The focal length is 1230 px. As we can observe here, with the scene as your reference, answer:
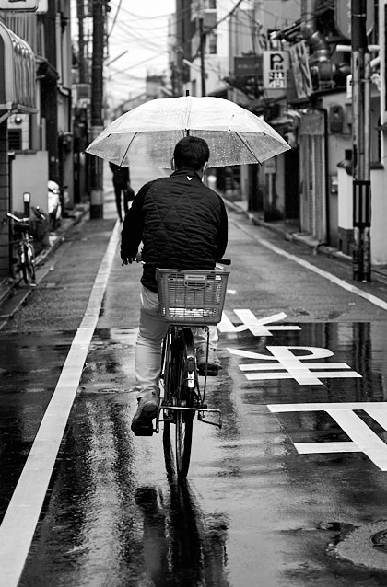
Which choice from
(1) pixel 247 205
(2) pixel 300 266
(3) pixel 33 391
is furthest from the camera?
(1) pixel 247 205

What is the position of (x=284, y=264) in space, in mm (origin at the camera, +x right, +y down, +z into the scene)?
(1920, -614, 26069)

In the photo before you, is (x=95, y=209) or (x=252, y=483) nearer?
(x=252, y=483)

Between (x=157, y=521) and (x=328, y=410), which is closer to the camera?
(x=157, y=521)

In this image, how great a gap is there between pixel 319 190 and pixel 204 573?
2804cm

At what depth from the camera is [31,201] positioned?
109ft

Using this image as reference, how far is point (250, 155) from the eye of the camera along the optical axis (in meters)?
10.5

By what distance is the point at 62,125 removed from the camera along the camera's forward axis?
53.3 meters

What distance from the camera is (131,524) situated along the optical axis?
6.86 metres

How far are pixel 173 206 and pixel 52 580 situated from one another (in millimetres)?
2853

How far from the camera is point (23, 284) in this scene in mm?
22165

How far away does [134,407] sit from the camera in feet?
34.6

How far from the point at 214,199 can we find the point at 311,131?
26.6m

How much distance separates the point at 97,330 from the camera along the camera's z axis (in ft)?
51.6

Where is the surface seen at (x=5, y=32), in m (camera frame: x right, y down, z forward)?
(-2.84, -3.94, 18.54)

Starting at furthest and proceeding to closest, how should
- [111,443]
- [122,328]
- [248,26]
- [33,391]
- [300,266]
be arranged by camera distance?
[248,26]
[300,266]
[122,328]
[33,391]
[111,443]

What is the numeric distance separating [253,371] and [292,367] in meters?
0.47

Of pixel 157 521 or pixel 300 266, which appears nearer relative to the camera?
pixel 157 521

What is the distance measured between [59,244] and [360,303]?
1547 cm

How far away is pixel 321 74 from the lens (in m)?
30.8

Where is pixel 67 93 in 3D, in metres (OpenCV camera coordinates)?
(-5.60, -8.93, 54.84)

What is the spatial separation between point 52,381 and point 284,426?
319 cm

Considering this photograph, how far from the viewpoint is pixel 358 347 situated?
46.4 ft
